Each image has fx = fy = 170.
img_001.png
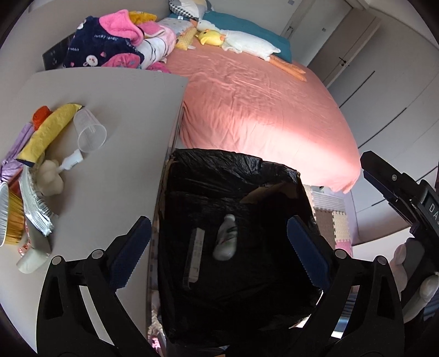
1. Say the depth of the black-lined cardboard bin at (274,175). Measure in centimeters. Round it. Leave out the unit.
40
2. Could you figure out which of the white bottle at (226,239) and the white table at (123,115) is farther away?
white bottle
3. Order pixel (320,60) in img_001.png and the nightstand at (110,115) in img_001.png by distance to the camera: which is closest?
nightstand at (110,115) in img_001.png
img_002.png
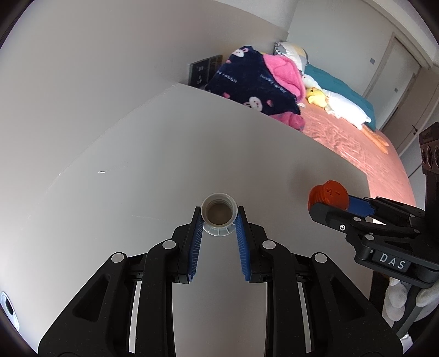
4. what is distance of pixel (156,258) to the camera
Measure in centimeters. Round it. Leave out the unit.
7
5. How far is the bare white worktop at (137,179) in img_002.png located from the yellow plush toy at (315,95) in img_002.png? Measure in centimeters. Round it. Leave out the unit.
138
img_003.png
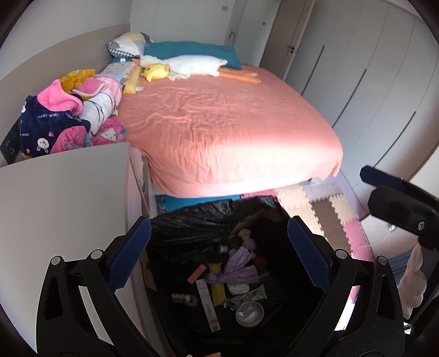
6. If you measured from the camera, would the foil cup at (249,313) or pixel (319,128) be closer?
foil cup at (249,313)
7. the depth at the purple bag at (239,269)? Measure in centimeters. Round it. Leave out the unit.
41
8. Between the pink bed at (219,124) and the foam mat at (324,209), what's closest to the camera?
pink bed
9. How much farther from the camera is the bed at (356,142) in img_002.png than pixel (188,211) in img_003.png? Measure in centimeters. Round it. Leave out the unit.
63
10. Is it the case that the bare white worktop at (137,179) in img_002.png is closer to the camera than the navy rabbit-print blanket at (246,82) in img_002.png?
yes
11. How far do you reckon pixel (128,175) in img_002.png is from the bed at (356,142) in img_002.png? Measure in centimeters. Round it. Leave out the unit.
141
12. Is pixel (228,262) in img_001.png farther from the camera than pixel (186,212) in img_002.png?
yes
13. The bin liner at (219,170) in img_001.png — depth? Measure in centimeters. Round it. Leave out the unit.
37
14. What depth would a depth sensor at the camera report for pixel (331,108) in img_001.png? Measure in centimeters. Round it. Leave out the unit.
121
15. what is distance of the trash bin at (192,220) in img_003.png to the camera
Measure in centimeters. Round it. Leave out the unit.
34
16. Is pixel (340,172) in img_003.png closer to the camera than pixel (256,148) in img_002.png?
no
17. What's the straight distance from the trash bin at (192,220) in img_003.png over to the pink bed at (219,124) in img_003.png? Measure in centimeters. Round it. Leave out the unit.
66
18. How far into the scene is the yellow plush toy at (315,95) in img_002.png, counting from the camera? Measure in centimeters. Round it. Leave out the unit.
107
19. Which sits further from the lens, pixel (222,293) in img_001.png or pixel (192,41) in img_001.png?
pixel (192,41) in img_001.png
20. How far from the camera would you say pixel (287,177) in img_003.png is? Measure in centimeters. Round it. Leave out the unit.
111
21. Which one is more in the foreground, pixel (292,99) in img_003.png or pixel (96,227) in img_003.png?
pixel (96,227) in img_003.png
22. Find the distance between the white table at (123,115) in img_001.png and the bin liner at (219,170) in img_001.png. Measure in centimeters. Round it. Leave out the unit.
23
